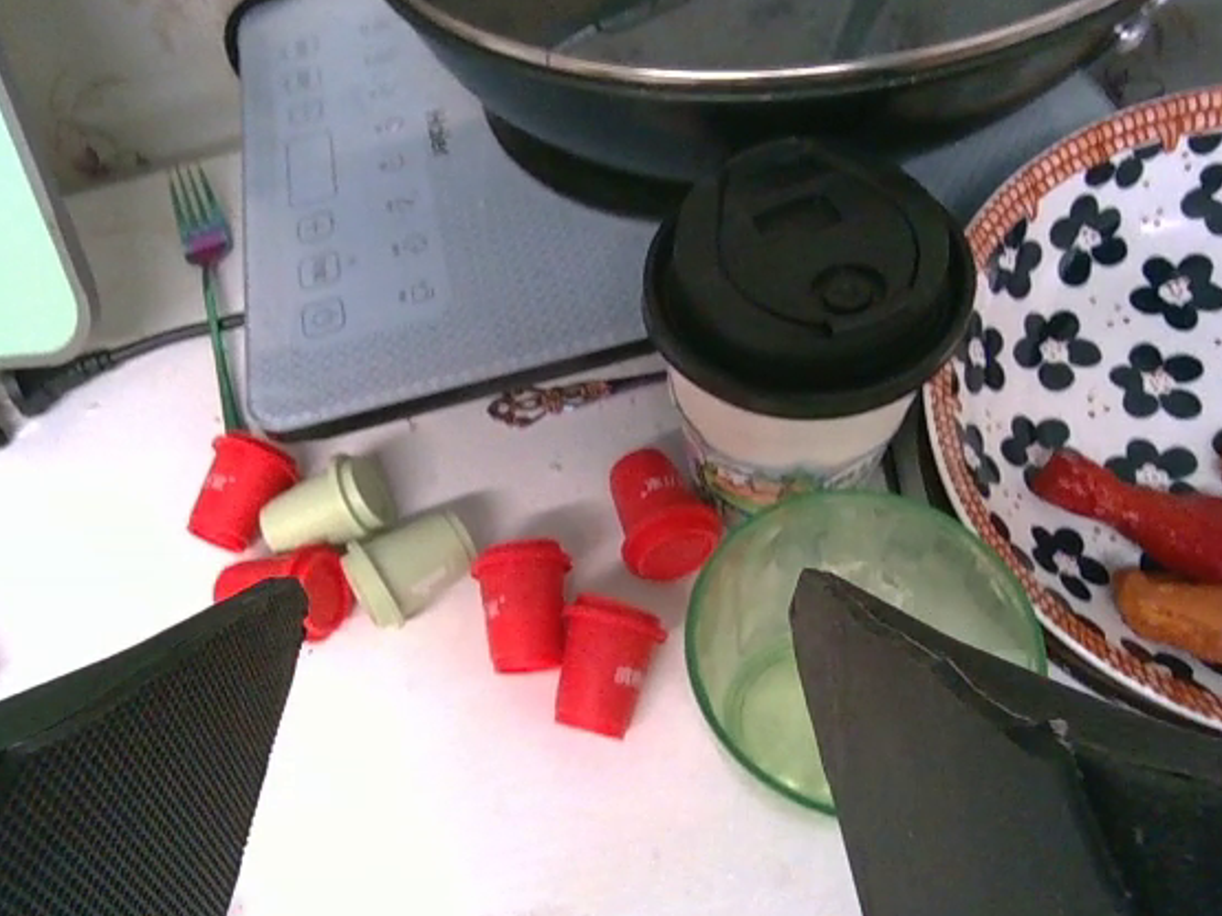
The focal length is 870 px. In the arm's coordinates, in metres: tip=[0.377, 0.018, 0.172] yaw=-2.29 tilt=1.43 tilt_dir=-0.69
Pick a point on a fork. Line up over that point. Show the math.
Fork: pixel (205, 236)
Where the gripper would land: (617, 800)
Offset right in the picture ≈ -0.194 m
Offset up in the picture ≈ 0.275 m
Picture right, in the arm's axes = (cos(yaw), sin(yaw)) = (cos(-2.29), sin(-2.29)) = (-0.659, -0.752)
Picture up, in the arm's axes = (-sin(yaw), cos(yaw)) = (0.752, -0.659)
Move = offset right · picture right + offset up · picture up = -0.194 · (-0.659, -0.752) + 0.275 · (0.752, -0.659) = (0.335, -0.035) m
Goal = tip + move = (0.377, 0.018) + (0.335, -0.035) = (0.712, -0.017) m
Length of the move = √(0.335² + (-0.035)²) = 0.337 m
Lined up to begin with (within 0.02 m)? 0.337 ≥ 0.02, so no
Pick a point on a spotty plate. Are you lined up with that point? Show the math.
Spotty plate: pixel (1106, 337)
Where the gripper would land: (617, 800)
Offset right in the picture ≈ 0.176 m
Offset up in the picture ≈ 0.134 m
Picture right, in the arm's axes = (cos(yaw), sin(yaw)) = (cos(-2.29), sin(-2.29)) = (-0.659, -0.752)
Picture up, in the arm's axes = (-sin(yaw), cos(yaw)) = (0.752, -0.659)
Move = offset right · picture right + offset up · picture up = 0.176 · (-0.659, -0.752) + 0.134 · (0.752, -0.659) = (-0.015, -0.221) m
Goal = tip + move = (0.377, 0.018) + (-0.015, -0.221) = (0.362, -0.203) m
Length of the move = √((-0.015)² + (-0.221)²) = 0.222 m
Lined up (within 0.02 m)? 0.222 ≥ 0.02, so no
